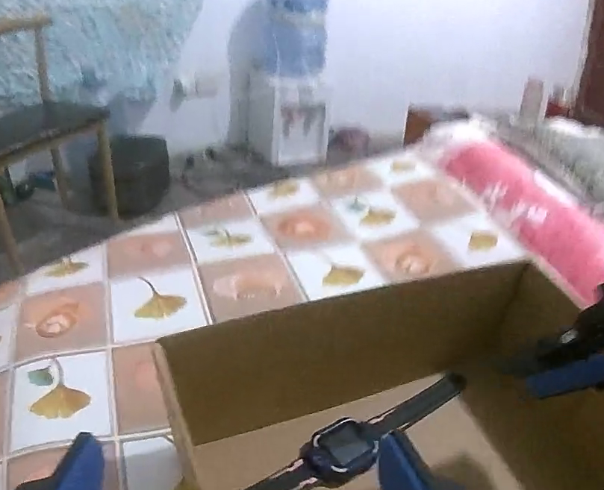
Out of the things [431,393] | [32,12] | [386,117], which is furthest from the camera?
[386,117]

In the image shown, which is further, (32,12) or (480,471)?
(32,12)

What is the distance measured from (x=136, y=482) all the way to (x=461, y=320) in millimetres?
280

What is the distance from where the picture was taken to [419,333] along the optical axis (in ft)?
1.131

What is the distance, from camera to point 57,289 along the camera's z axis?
435 mm

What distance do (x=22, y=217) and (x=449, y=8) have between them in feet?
6.923

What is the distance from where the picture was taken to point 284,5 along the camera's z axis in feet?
5.097

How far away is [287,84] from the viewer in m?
1.695

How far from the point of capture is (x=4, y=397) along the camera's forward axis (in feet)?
1.045

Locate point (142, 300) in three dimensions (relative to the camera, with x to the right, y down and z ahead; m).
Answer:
(-0.157, 0.052, 0.433)

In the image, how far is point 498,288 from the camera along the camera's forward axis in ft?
1.182

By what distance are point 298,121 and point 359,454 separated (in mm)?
1655

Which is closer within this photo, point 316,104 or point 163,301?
point 163,301

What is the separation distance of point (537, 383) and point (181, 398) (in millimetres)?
235

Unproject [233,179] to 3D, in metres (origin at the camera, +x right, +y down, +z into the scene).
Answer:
(-0.258, -0.256, 1.751)

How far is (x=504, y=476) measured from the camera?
299 millimetres

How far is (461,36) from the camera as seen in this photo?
210.4 centimetres

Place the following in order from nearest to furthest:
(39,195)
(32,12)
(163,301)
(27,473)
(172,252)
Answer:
(27,473)
(163,301)
(172,252)
(32,12)
(39,195)

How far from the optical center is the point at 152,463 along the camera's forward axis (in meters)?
0.285

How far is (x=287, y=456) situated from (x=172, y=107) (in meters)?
1.740

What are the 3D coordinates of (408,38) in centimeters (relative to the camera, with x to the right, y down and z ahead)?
(52.3, -99.6, 200.8)

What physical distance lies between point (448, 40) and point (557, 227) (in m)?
1.846

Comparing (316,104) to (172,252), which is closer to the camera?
(172,252)
